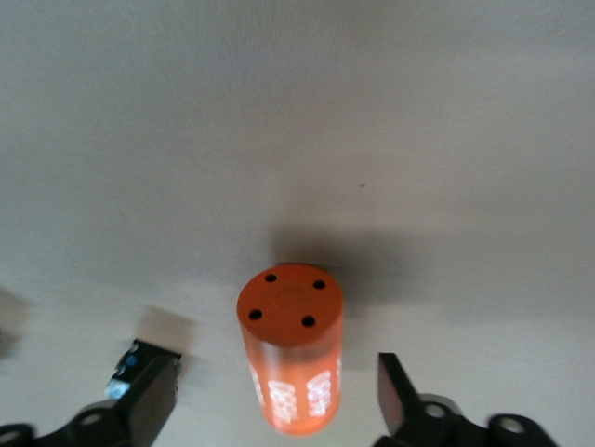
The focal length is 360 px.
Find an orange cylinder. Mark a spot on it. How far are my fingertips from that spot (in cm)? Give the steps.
Where the fingertips would meet: pixel (277, 364), depth ~ 16.4 cm
Orange cylinder: pixel (290, 306), depth ~ 15.3 cm
Ahead = object depth - fingertip depth = 15.3 - 16.4 = -1.1 cm
Right of the fingertips ~ 0.6 cm
Down from the fingertips ~ -2.9 cm
Total distance = sqrt(ahead**2 + right**2 + down**2) = sqrt((-1.1)**2 + 0.6**2 + (-2.9)**2) = 3.2 cm
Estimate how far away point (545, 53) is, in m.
0.10
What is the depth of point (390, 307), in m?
0.18
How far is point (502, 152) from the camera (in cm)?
12.2
